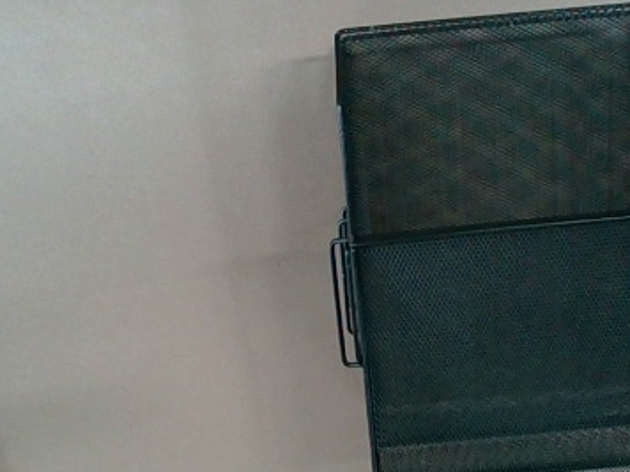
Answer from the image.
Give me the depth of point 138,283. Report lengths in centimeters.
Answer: It's roughly 60.2 cm from the lens.
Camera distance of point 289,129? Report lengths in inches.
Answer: The depth is 22.5 in.
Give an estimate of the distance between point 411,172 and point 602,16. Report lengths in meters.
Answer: I'd say 0.192 m.
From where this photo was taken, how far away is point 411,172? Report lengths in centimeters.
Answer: Close to 56.9 cm.
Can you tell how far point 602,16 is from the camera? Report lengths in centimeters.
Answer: 53.7 cm.
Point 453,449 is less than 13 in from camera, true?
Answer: no
